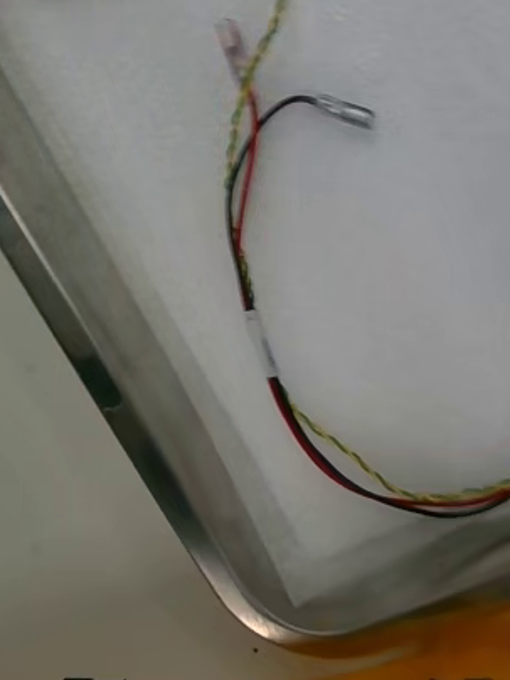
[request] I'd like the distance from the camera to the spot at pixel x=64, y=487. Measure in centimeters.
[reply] 26.5 centimeters
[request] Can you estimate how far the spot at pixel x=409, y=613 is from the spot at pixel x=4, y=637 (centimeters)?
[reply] 19.1 centimeters
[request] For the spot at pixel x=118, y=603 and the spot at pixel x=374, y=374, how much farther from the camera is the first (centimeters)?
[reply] 5.8 centimeters
